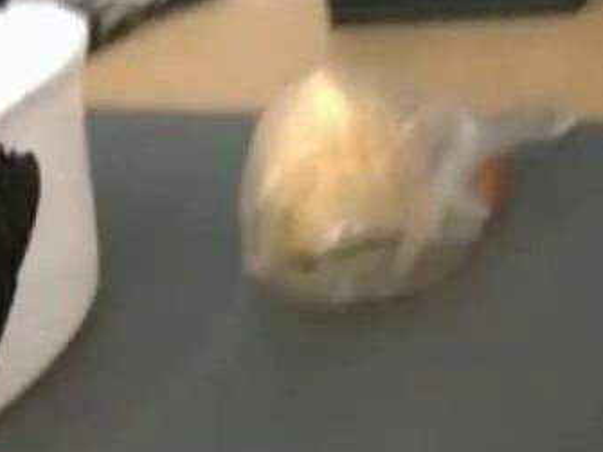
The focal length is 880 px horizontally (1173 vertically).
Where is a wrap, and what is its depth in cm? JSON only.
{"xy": [366, 195], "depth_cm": 36.8}
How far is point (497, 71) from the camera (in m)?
0.572
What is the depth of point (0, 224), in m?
0.116
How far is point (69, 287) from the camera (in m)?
0.380
